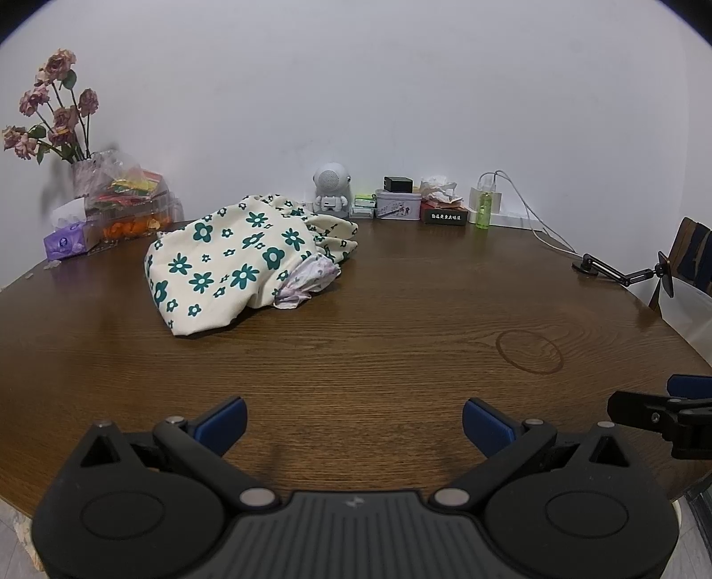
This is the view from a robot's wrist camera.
depth reading for the spot at (521, 211):
78 centimeters.
the spot at (242, 249) camera depth:
38 centimeters.
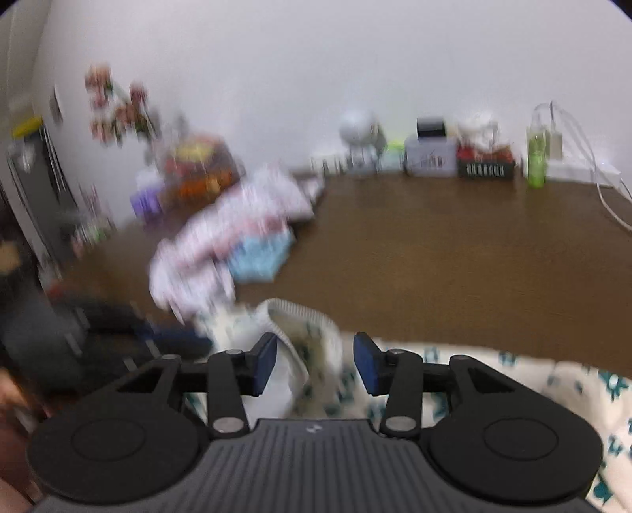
depth reading for the spot at (347, 24):
46 centimeters.
the spot at (417, 331) camera depth:
24 centimeters.
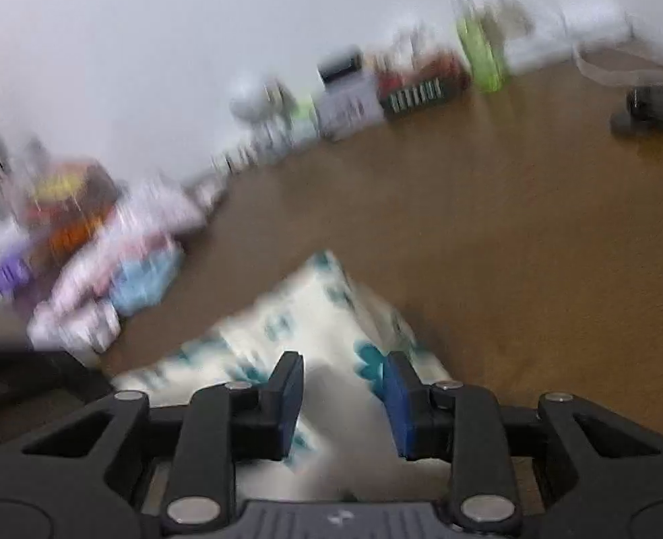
depth reading for the spot at (452, 361):
23 centimeters.
the spot at (229, 104) camera depth:
74 centimeters.
